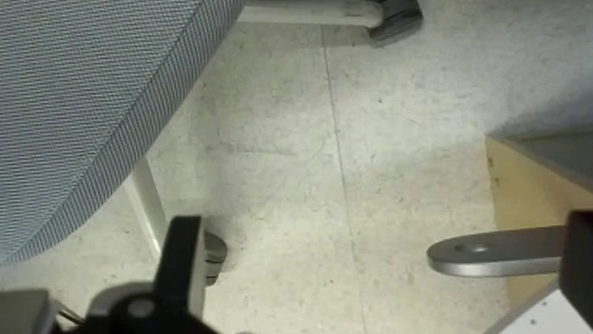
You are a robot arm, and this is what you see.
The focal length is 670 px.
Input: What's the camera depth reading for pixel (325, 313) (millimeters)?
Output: 856 mm
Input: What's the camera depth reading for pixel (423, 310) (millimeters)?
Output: 833 mm
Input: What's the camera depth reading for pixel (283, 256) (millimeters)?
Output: 858 mm
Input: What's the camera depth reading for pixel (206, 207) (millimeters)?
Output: 869 mm
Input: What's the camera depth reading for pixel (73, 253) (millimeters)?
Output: 910 mm
